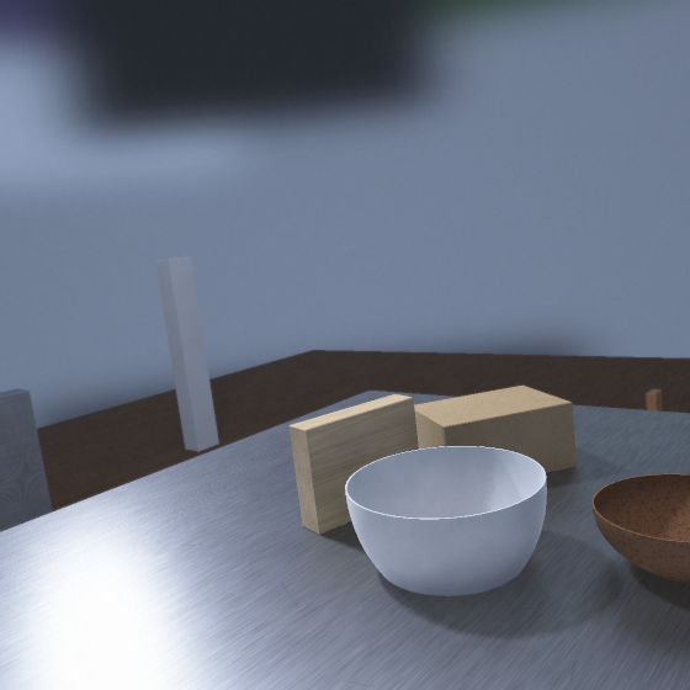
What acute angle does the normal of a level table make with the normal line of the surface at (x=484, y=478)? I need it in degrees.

78°

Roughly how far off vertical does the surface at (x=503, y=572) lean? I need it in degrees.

26°

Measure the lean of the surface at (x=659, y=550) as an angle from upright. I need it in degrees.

10°

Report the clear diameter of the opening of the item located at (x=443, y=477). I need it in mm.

131 mm

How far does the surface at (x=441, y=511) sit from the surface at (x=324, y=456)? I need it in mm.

99 mm

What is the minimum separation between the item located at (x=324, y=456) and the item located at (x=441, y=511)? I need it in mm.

36 mm

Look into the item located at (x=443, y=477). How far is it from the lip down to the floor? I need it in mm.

52 mm

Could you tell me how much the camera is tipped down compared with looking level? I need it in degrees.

9°

